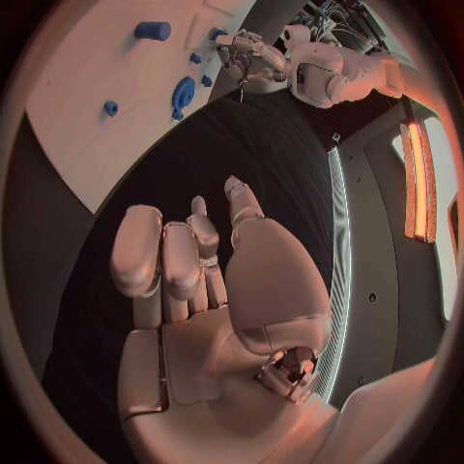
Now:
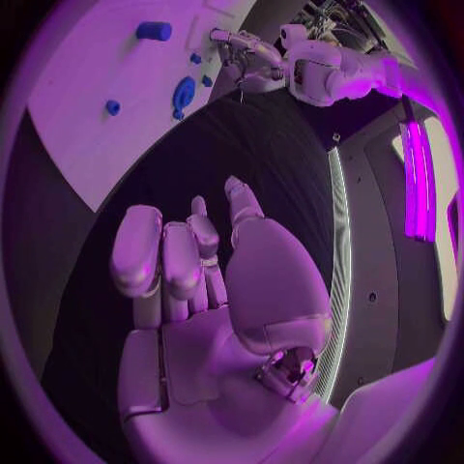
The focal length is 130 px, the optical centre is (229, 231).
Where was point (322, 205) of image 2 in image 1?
[322, 205]
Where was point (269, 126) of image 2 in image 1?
[269, 126]
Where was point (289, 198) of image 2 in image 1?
[289, 198]
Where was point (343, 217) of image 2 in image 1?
[343, 218]
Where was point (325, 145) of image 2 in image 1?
[325, 145]
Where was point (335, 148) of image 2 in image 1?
[335, 148]
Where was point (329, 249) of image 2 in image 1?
[329, 250]
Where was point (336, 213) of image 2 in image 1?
[336, 214]
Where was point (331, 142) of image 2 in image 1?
[331, 142]
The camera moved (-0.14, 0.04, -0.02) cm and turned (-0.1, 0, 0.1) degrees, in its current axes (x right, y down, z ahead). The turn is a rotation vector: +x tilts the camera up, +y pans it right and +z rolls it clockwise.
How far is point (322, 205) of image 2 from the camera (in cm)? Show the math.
Same point in image 1: (322, 205)
Lens distortion: too large to triangulate
Depth: about 128.5 cm
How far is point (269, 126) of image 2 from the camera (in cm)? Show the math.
Same point in image 1: (269, 126)
Lens distortion: too large to triangulate
Depth: about 110.7 cm
